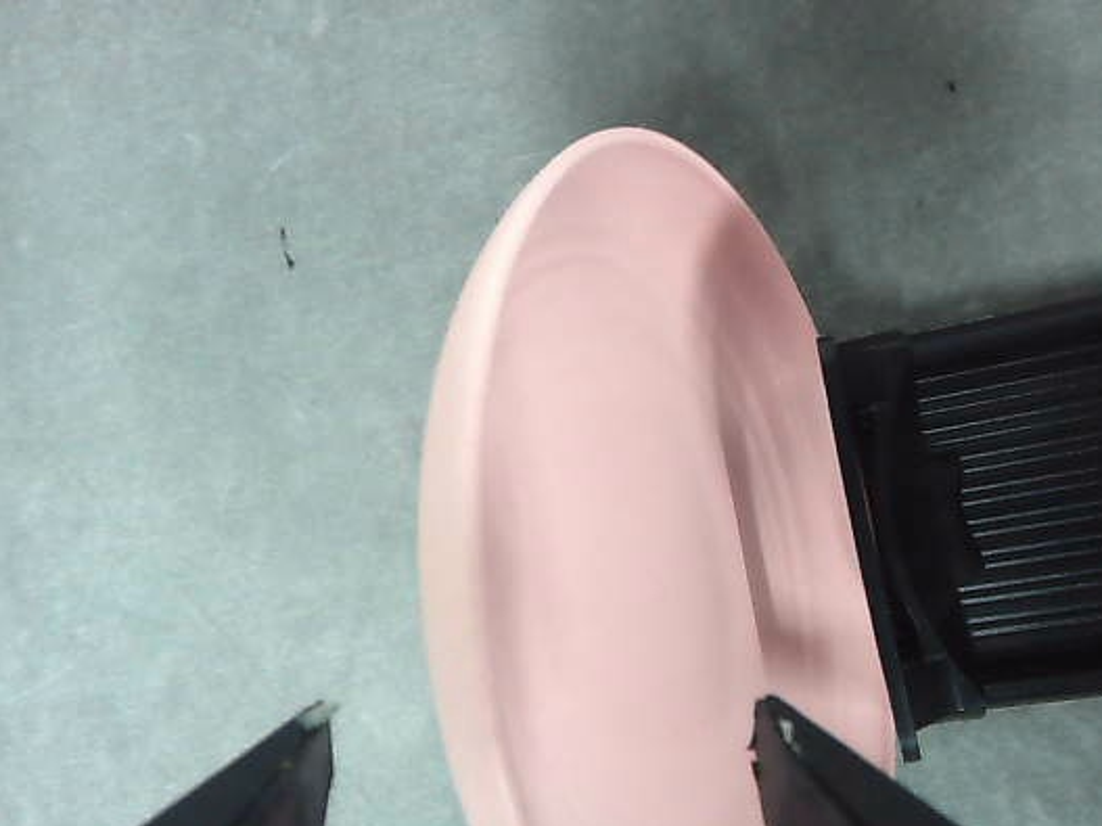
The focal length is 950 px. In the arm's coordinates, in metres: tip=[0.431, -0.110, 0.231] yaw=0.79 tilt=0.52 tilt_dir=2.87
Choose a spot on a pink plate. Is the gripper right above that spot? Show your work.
Pink plate: at (624, 565)
Spot straight below the gripper: (670, 668)
Gap right in the image ≈ -0.010 m
Gap up in the image ≈ 0.024 m
Image right, in the arm's axes = (cos(yaw), sin(yaw)) = (cos(0.79), sin(0.79)) = (0.704, 0.710)
Image up, in the arm's axes = (-sin(yaw), cos(yaw)) = (-0.710, 0.704)
Move = gap right × image right + gap up × image up = -0.010 × (0.704, 0.710) + 0.024 × (-0.710, 0.704) = (-0.024, 0.010) m
Target = tip + move = (0.431, -0.110) + (-0.024, 0.010) = (0.407, -0.100) m
Distance to move = √((-0.024)² + 0.010²) = 0.026 m
Lined up (within 0.02 m)? 0.026 ≥ 0.02, so no
